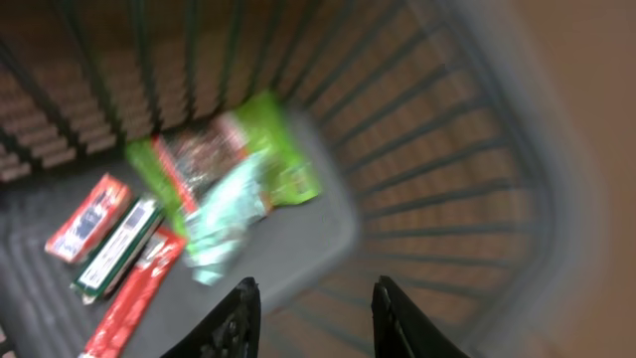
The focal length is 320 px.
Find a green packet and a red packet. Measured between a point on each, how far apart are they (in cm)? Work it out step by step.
Green packet: pixel (115, 253), depth ≈ 28.9 cm
Red packet: pixel (164, 248), depth ≈ 32.7 cm
Offset in the image plane ≈ 2.7 cm
Depth offset = 32.7 − 28.9 = 3.8 cm
Distance = √(offset in the image plane² + depth offset²) = √(2.7² + 3.8²) = 4.7 cm
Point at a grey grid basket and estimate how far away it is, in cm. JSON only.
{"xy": [122, 69], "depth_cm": 23.7}
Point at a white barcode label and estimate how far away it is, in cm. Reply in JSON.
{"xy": [93, 276], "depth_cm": 27.9}
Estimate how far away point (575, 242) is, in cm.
21.0
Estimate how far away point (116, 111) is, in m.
0.279
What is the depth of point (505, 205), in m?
0.259
